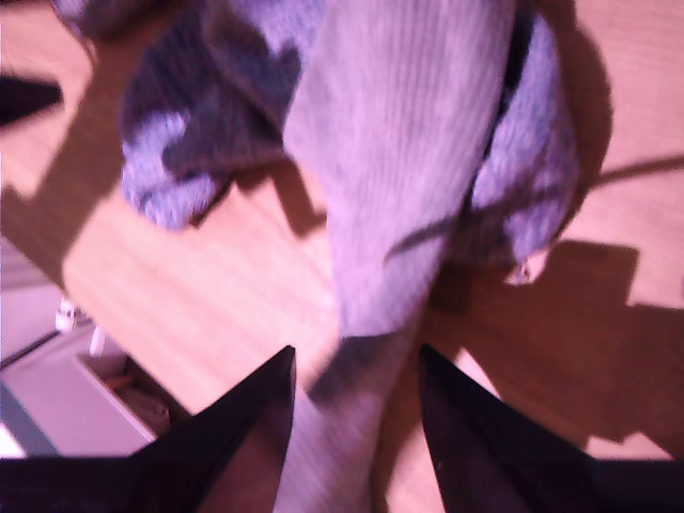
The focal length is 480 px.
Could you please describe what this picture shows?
A gripper with two dark fingers is above a wooden surface where a pale ribbed fabric item and speckled blue-purple knitted fabric are lying.
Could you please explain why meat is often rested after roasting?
Resting lets the juices settle back through the meat, so less is lost when it is carved.
Range to the point at pixel 406,160, in millimeters? Format: JSON
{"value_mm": 138}
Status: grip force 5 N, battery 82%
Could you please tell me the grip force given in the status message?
5 N
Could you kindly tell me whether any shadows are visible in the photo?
Yes, there are shadows.
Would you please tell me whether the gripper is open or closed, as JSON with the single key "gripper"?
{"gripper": "open"}
